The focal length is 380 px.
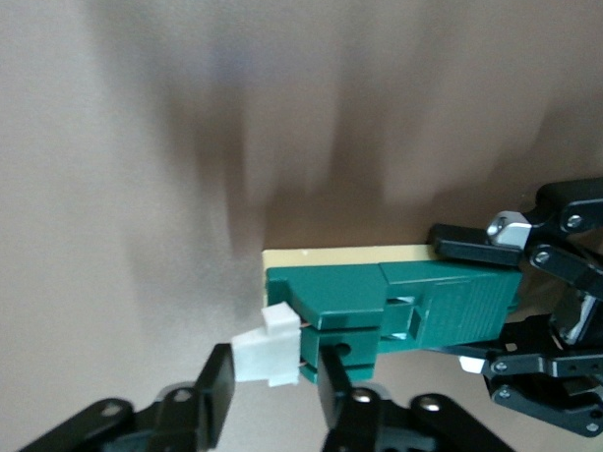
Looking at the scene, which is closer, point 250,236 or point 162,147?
point 162,147

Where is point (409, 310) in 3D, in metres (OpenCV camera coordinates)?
(0.048, 0.038, 0.170)

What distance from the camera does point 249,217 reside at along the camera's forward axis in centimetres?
17.6

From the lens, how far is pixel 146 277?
182 mm

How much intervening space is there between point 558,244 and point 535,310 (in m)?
0.08

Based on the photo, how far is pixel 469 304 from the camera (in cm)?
17.2

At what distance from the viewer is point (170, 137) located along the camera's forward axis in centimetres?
15.5

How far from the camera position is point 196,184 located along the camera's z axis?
0.542 ft

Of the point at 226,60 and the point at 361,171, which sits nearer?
the point at 226,60

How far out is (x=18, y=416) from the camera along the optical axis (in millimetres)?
211

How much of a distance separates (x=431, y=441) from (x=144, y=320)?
5.92 inches

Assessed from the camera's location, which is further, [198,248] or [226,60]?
[198,248]

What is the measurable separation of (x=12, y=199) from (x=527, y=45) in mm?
225

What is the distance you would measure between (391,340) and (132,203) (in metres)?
0.13

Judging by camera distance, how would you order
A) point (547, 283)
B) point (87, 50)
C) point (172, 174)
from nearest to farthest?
point (87, 50), point (172, 174), point (547, 283)

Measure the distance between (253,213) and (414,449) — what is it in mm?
112

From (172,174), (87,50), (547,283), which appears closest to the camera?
(87,50)

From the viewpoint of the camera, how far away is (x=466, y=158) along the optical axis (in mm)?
177

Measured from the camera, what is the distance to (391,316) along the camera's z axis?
0.17 metres

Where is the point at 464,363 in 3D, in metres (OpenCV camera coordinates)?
(0.083, 0.070, 0.191)

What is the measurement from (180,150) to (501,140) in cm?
14.4

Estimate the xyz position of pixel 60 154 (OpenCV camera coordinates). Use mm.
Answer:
(-97, -29, 152)

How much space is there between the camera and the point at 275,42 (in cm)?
14.5
